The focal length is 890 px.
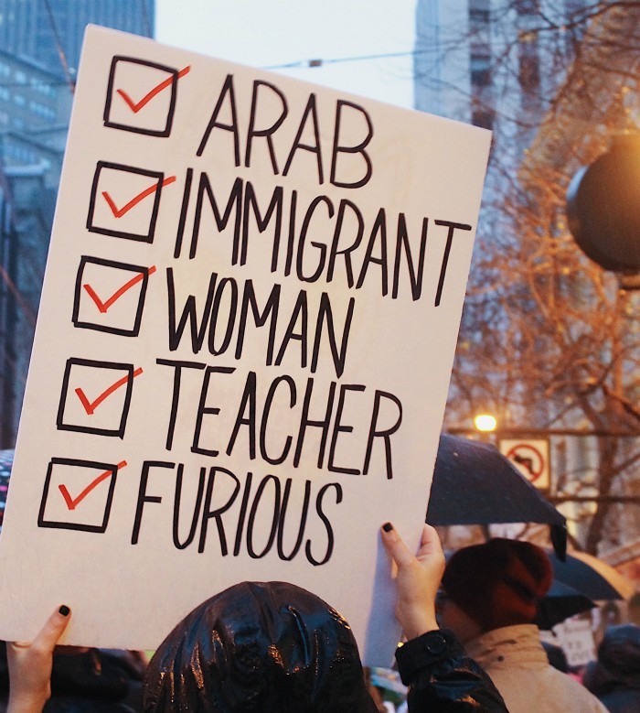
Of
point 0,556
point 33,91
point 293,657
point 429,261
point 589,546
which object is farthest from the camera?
point 33,91

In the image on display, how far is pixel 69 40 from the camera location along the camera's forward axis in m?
34.3

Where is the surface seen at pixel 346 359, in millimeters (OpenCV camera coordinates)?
(53, 5, 1738)

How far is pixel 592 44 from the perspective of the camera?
6.86m

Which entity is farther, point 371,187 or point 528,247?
point 528,247

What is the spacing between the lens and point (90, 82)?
1.61m

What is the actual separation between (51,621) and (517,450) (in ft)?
29.3

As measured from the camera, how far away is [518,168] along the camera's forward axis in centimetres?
1284

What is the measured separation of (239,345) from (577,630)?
825 centimetres

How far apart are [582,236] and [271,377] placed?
9.69 ft

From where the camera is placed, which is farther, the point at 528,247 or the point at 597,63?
the point at 528,247

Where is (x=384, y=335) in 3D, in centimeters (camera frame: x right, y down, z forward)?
(13, -4, 177)

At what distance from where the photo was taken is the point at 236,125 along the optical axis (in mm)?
1718

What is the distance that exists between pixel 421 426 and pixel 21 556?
2.55 feet

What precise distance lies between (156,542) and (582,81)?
7418mm

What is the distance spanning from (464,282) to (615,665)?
2.29m

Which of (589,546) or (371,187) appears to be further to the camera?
(589,546)

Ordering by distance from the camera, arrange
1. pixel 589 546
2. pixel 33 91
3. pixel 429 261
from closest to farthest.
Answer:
pixel 429 261 < pixel 589 546 < pixel 33 91

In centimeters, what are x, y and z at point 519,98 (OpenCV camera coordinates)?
(282, -364, 1261)

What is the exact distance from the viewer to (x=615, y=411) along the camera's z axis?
13.1m

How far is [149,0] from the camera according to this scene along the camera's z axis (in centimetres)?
1346

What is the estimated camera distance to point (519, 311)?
1429 centimetres

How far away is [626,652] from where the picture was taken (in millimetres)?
3432
